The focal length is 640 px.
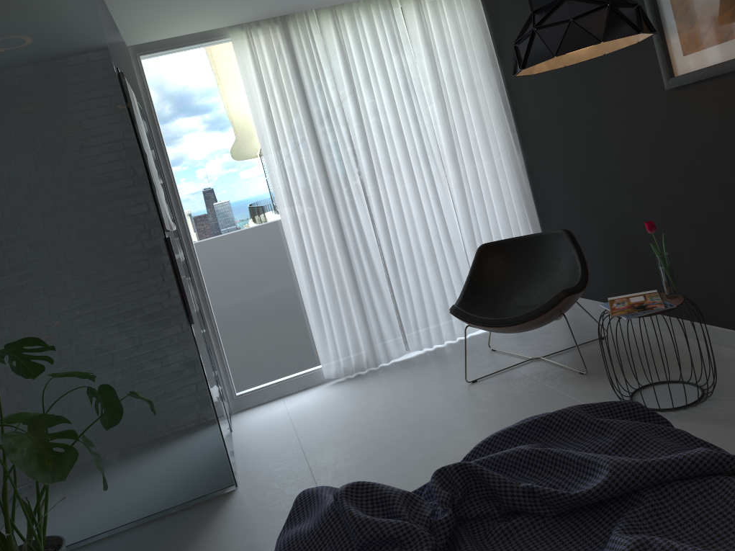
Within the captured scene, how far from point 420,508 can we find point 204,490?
6.89 ft

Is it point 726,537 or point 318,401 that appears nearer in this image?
point 726,537

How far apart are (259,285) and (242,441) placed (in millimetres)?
1071

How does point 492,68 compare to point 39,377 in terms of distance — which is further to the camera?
point 492,68

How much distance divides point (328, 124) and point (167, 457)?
2.32 metres

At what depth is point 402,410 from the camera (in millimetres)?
3624

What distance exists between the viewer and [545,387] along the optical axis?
3.40m

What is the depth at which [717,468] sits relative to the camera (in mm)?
1233

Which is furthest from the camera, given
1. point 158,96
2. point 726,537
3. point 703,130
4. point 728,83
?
point 158,96

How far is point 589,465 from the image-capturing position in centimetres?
132

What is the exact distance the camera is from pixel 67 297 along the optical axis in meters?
2.95

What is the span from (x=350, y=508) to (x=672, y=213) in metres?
2.70

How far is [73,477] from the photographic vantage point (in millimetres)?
3027

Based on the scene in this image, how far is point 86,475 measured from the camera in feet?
9.97

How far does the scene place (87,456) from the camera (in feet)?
9.95

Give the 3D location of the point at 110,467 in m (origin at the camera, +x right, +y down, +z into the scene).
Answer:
(-1.20, 0.89, 3.06)

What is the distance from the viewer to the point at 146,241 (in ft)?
9.87

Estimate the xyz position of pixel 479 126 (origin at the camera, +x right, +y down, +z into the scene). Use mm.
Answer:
(813, -1083, 4553)

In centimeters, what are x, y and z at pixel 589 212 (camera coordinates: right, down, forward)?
(142, -40, 407)

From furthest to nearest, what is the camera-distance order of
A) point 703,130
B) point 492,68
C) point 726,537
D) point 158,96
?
point 492,68, point 158,96, point 703,130, point 726,537

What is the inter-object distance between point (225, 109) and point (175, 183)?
0.60m

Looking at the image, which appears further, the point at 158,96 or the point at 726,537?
the point at 158,96

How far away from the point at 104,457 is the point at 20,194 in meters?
1.27
